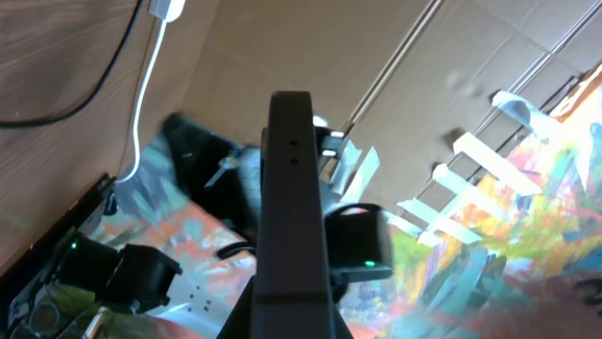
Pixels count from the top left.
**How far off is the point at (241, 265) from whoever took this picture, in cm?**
Its depth is about 123.1 cm.

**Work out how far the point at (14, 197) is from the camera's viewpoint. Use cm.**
I'd say 32.2 cm.

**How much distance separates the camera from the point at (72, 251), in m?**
Roughly 0.431 m from the viewpoint.

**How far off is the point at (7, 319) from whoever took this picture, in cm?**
36.6 cm from the camera.

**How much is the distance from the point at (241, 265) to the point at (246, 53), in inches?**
They're about 29.6 in apart.

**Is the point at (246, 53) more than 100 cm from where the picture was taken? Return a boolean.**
False

